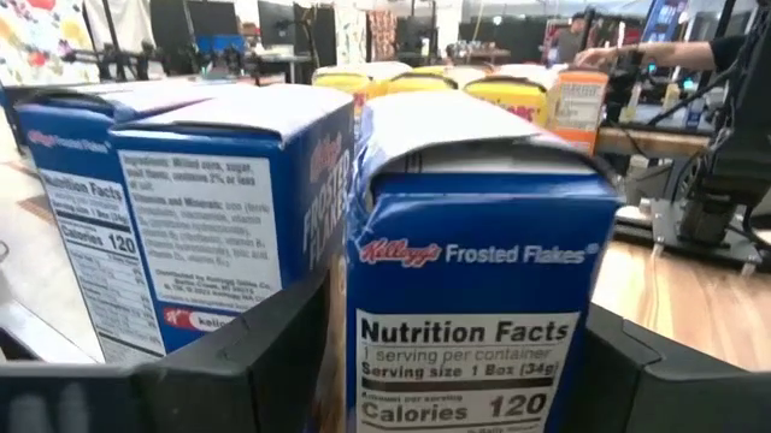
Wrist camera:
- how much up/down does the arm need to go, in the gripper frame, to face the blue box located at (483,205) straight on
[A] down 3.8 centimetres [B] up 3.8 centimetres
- B
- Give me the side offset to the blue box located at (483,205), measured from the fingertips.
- Right 0.4 centimetres.
